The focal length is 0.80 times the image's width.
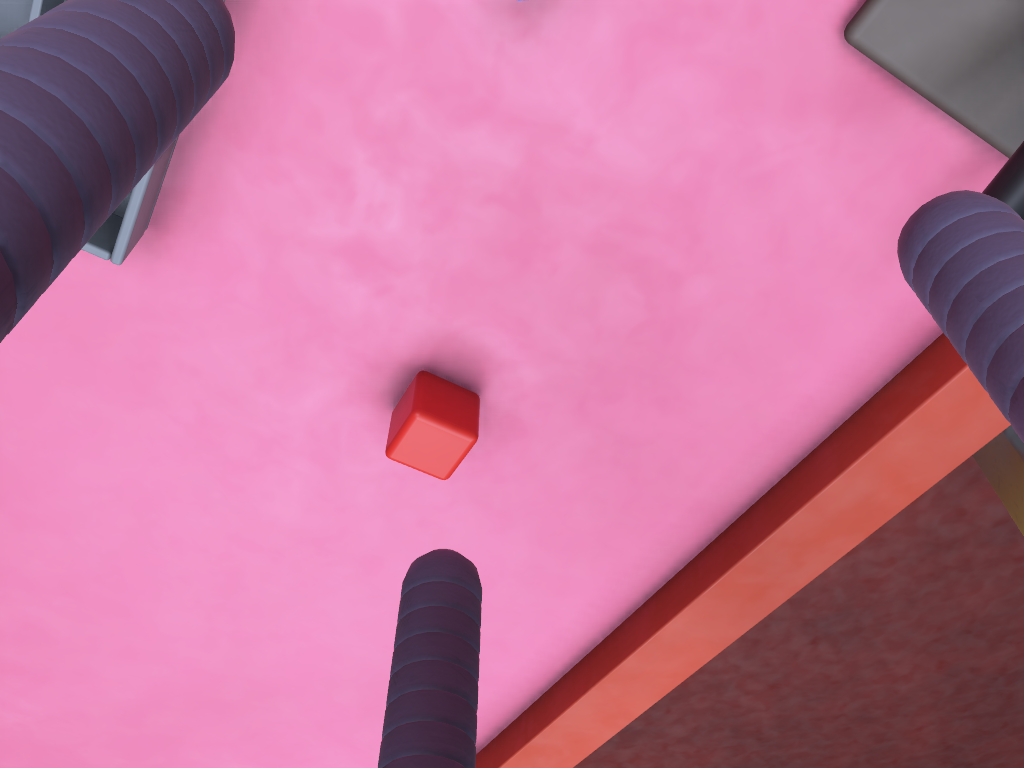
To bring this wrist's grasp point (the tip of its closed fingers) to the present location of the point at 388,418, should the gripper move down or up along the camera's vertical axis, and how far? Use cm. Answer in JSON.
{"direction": "down", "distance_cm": 3.5}

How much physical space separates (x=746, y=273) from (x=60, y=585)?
0.57m

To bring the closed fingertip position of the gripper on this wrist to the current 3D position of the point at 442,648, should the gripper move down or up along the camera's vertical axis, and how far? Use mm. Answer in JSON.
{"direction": "down", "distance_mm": 62}

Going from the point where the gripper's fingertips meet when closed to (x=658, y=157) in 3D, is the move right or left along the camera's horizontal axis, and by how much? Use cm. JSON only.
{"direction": "right", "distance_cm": 7.4}

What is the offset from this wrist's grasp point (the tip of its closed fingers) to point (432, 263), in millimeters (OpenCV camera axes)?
(-48, -56, 329)

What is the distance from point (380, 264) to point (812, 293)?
0.25 meters

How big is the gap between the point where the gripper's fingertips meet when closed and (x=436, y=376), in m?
0.38

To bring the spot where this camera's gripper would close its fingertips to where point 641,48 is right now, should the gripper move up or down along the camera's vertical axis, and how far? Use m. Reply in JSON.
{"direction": "up", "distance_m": 0.149}

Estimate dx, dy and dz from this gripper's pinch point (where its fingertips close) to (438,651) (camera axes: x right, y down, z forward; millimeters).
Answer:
(-16, 62, 11)

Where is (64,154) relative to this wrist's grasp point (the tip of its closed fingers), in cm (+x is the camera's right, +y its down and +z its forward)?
(-3.9, -0.6, -7.3)

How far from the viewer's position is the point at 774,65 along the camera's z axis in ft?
1.31

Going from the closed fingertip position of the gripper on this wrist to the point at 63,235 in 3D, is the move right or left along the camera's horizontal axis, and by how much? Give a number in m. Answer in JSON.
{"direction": "left", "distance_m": 0.039}

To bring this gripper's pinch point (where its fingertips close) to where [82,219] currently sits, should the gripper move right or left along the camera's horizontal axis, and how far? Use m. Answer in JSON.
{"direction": "left", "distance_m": 0.039}

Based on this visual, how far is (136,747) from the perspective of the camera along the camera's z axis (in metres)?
0.81

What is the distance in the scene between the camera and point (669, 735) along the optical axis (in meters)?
2.30

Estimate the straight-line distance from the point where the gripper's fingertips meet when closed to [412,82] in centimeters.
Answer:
30.3

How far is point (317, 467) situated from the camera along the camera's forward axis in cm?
57.0

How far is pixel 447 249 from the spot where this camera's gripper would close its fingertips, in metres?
0.33

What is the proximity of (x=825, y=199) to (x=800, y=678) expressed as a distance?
1.97 metres

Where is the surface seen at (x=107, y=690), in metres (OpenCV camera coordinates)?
(-0.366, 0.278, 0.743)
